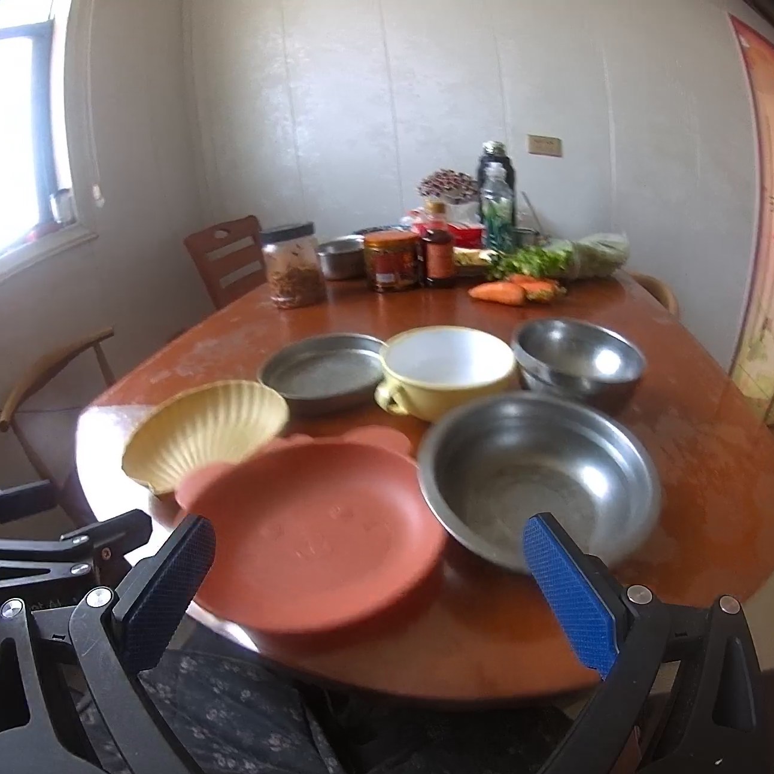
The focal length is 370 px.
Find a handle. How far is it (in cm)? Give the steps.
Position in the image: (389, 390)
Endpoints: (384, 379), (394, 414)
Size in pixels = sqrt((394 - 384)**2 + (414 - 379)**2) = 36 px
Physical size ~ 2.9 cm
Depth = focal length * physical size / size in pixels = 370 * 2.9 / 36 = 29.8 cm
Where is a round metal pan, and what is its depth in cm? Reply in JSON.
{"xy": [323, 374], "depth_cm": 39.1}
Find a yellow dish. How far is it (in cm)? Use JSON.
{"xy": [227, 419], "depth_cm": 32.3}
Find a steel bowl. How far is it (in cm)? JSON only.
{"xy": [509, 458], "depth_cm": 24.9}
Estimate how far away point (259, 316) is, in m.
0.59
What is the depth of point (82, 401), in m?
0.91
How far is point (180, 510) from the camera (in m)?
0.24
